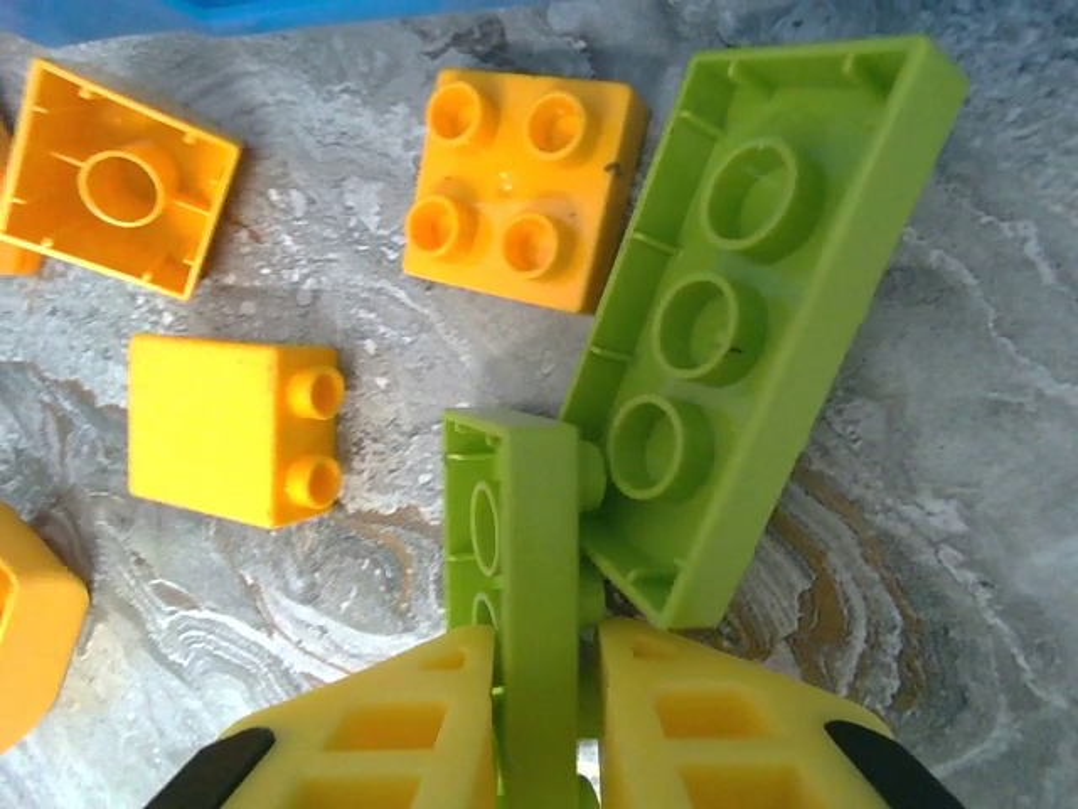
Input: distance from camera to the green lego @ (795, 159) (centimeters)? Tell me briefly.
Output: In camera coordinates, the green lego @ (795, 159) has a depth of 7.0 cm.
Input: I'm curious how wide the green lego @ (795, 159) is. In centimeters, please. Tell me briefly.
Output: For the green lego @ (795, 159), the width is 3.1 cm.
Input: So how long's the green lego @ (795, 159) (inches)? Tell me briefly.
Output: The estimated length of the green lego @ (795, 159) is 2.5 in.
